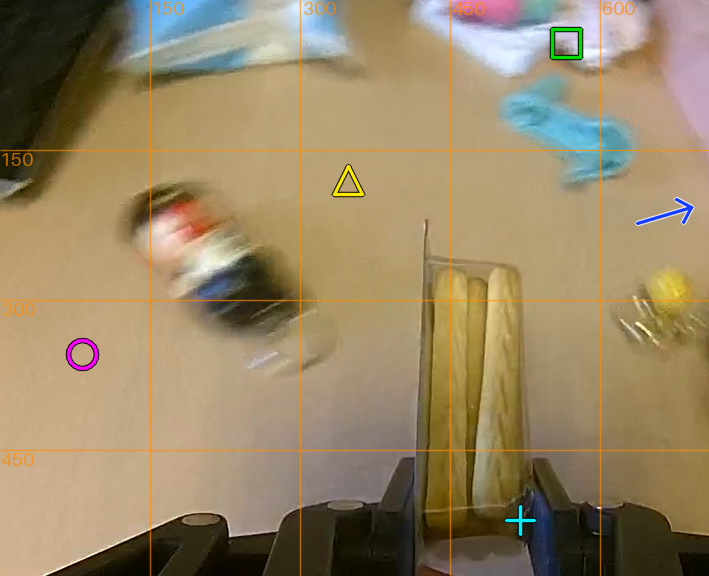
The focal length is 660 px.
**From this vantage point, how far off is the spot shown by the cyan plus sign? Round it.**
13cm

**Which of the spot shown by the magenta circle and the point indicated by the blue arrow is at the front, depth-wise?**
The spot shown by the magenta circle

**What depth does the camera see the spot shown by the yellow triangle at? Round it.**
29cm

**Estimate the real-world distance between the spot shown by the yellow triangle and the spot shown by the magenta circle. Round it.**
14cm

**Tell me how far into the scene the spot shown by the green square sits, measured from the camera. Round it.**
38cm

